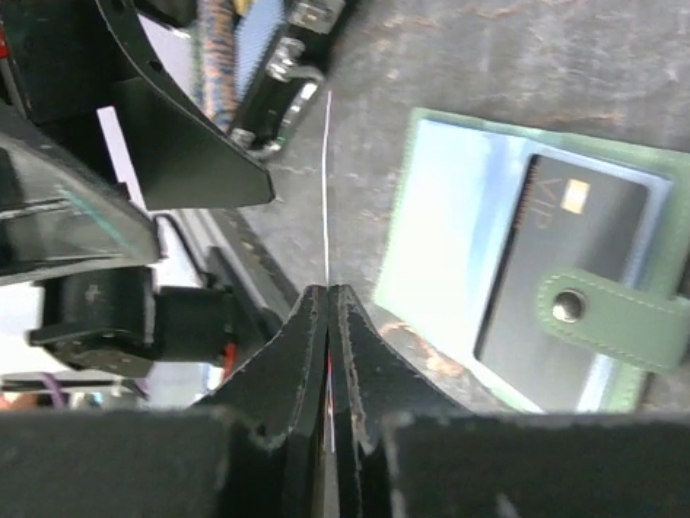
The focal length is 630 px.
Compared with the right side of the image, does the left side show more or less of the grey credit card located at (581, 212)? Less
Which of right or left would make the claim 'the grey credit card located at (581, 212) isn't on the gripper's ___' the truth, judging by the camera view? Left
